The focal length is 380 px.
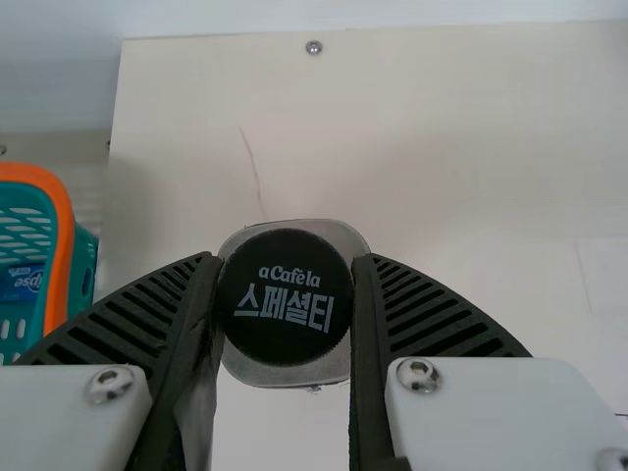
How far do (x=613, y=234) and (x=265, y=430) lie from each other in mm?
288

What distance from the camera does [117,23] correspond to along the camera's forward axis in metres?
0.315

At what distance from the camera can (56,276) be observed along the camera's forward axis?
0.215 meters

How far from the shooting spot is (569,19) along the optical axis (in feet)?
1.087

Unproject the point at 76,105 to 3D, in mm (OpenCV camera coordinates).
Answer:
(-259, -135, 412)

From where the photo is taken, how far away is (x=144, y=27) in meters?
0.322

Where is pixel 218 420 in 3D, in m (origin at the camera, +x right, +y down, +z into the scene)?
(-0.064, 0.127, 0.252)

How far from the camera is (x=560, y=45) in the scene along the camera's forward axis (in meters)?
0.327

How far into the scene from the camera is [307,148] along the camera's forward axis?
303 mm

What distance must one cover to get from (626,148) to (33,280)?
0.565 metres

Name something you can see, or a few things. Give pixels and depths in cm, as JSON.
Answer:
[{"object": "round black cap", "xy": [285, 294], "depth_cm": 10.3}]

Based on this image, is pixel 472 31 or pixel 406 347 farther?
pixel 472 31

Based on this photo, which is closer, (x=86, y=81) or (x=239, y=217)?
(x=239, y=217)

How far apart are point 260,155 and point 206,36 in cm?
12.5

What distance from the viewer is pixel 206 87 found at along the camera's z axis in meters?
0.318

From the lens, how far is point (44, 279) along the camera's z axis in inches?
8.51

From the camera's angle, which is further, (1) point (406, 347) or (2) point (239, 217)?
(2) point (239, 217)

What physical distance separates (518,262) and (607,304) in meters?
0.067
